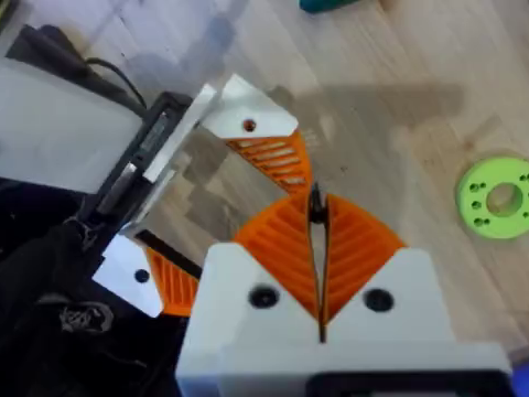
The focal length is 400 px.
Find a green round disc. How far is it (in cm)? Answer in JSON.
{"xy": [505, 221], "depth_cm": 42.5}
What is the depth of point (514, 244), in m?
0.451
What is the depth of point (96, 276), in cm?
28.4
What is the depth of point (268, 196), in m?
0.453
